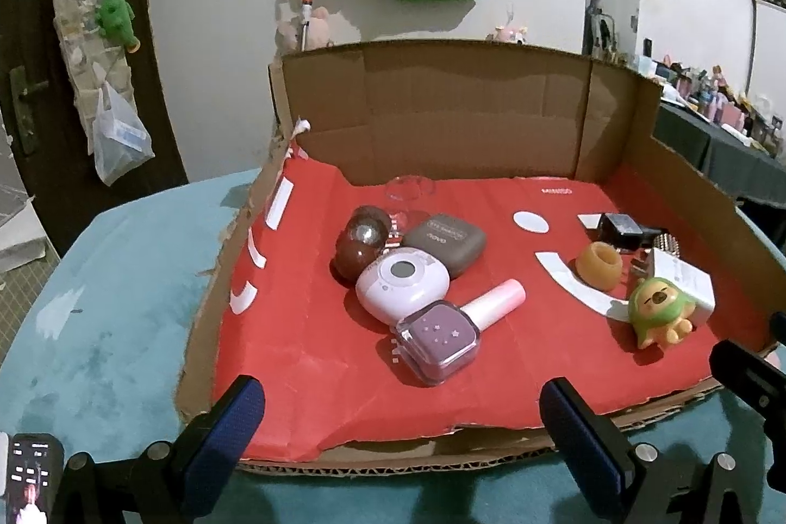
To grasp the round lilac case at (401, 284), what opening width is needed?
5.2cm
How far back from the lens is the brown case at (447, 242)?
21.5cm
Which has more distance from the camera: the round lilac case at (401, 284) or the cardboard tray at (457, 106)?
the cardboard tray
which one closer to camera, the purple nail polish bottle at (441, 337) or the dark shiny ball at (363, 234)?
the purple nail polish bottle
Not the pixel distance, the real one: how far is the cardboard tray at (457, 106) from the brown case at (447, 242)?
14.2cm
